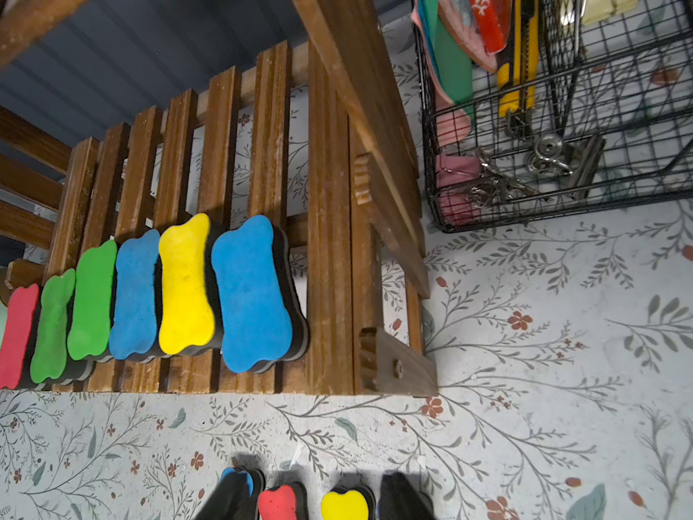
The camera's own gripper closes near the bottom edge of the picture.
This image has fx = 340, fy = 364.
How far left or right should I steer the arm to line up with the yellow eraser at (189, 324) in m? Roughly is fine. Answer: left: 0.07 m
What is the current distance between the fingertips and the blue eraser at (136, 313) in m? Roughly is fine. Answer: around 0.15 m
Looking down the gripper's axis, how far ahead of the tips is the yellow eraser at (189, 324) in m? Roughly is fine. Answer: around 0.09 m
